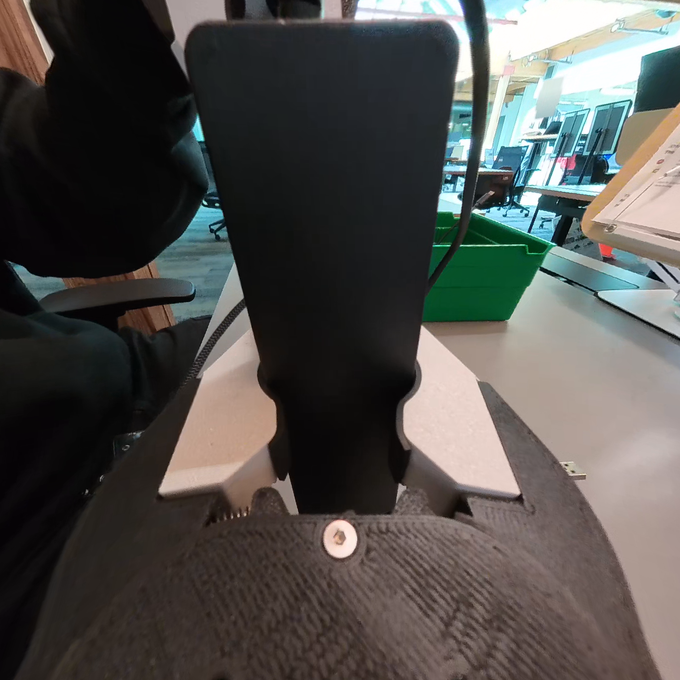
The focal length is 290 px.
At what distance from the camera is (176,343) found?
419mm

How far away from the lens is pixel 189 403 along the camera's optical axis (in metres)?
0.081

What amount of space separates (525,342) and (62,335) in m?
0.479

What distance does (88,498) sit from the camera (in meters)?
0.239

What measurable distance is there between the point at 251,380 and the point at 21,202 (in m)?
0.313

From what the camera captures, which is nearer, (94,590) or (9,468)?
(94,590)

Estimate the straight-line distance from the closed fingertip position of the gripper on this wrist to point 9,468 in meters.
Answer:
0.248

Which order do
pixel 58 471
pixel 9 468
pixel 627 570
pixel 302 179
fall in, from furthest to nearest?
1. pixel 58 471
2. pixel 9 468
3. pixel 627 570
4. pixel 302 179

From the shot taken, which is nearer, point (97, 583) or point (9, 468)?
point (97, 583)

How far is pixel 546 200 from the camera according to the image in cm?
199.4

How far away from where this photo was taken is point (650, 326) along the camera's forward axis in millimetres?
377

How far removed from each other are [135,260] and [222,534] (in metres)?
0.341

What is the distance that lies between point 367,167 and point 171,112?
0.229 m

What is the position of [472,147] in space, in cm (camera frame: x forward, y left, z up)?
(9.4, -4.4, 6.3)

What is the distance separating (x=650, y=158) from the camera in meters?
0.379

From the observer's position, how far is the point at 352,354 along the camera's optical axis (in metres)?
0.081

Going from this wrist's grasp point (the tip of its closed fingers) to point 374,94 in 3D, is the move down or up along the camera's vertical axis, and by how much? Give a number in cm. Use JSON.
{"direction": "up", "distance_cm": 2.9}

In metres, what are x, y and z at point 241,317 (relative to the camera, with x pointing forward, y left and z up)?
(0.372, 0.129, 0.029)

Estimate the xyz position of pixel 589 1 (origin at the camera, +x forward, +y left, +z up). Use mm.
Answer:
(4338, -3789, 5140)

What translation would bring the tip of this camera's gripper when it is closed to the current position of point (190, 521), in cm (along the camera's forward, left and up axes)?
(-9.7, 2.9, -5.0)

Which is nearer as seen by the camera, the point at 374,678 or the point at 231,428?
the point at 374,678

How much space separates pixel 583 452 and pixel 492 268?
0.662ft

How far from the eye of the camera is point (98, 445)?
0.256m

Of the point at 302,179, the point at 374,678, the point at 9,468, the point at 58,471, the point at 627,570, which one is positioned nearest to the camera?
the point at 374,678

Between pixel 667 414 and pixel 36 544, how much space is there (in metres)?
0.509

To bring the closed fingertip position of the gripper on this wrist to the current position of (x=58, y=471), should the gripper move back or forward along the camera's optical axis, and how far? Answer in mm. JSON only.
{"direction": "forward", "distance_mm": 71}

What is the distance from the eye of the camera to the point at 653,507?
181mm
